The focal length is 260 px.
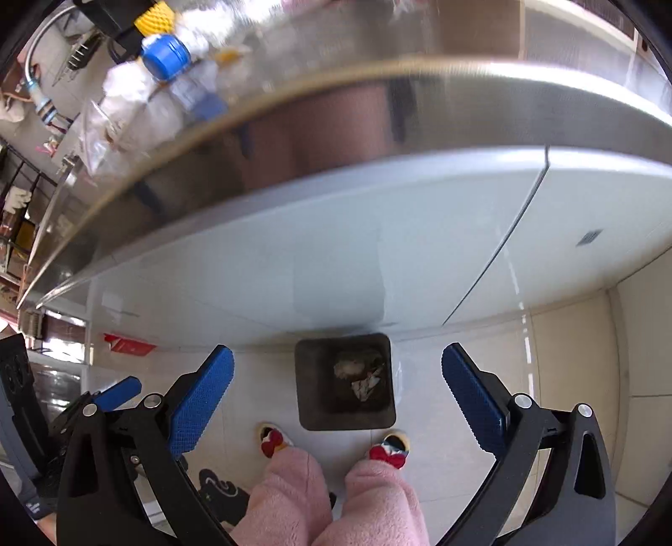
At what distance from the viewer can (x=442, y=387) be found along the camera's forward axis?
0.70 metres

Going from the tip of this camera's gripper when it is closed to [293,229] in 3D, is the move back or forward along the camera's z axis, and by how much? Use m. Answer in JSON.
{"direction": "forward", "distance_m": 0.045}

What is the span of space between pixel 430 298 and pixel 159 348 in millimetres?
1284

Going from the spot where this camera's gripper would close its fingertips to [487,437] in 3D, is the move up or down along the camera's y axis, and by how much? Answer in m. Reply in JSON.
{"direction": "down", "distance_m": 0.017}

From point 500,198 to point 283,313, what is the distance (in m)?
0.36

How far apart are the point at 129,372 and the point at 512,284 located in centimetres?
176.8

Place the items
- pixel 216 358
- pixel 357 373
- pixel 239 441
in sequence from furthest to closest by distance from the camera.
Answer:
pixel 239 441
pixel 357 373
pixel 216 358

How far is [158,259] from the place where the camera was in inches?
7.68

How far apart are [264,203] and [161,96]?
0.16 metres

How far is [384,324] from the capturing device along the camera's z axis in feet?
1.94

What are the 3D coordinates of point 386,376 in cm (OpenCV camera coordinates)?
(12.0, 23.8, 57.3)

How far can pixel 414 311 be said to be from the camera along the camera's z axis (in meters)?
0.47

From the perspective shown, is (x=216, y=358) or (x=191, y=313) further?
(x=191, y=313)

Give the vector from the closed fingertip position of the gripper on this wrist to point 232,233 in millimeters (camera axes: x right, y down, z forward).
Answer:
(-72, -66, 39)

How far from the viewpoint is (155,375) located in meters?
1.02

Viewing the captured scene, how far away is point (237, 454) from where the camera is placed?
0.79 m

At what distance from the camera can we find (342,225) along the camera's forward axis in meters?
0.17

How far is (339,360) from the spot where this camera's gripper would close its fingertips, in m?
0.57

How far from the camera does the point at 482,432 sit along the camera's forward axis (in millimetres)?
67

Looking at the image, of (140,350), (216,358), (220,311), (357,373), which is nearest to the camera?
(216,358)

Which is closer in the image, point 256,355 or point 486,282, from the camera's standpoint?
point 486,282

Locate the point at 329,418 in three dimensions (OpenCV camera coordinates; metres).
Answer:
(-0.013, 0.327, 0.535)

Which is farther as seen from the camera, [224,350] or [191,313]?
[191,313]

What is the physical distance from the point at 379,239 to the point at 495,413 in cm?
15.3

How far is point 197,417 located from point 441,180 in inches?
6.39

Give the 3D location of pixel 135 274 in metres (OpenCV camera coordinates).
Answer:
(-0.220, -0.002, 0.222)

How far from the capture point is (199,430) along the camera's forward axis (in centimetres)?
7.1
